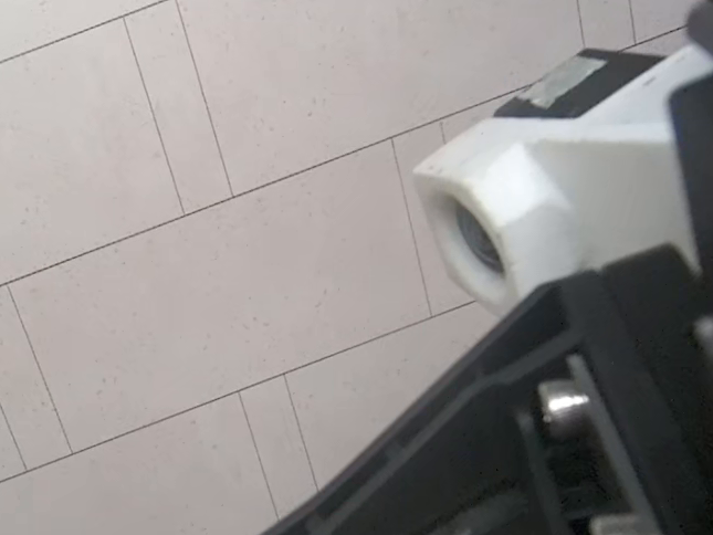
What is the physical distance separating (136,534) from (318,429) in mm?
166

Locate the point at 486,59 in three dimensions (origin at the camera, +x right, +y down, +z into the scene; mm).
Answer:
(85, -135, 590)

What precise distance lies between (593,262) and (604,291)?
0.164 ft

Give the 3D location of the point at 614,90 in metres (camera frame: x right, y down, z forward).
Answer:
(0.044, -0.029, 0.155)

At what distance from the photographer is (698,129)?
0.079 metres

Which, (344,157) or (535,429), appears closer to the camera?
(535,429)

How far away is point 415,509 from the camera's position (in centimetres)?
11.0

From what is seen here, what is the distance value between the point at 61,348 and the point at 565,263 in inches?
17.63

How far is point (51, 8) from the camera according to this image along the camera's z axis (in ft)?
1.601

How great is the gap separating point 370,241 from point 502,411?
47.7 cm

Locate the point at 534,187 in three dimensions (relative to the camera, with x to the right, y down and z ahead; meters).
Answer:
(0.031, -0.013, 0.153)

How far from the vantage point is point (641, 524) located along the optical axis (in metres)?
0.078

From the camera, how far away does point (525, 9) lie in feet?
1.951

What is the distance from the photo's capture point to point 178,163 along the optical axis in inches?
20.79

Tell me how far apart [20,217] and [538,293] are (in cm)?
46.9

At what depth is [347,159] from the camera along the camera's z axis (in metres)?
0.567

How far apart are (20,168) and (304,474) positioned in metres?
0.310

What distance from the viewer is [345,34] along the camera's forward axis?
0.555 metres

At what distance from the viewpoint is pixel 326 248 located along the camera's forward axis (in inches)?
22.51
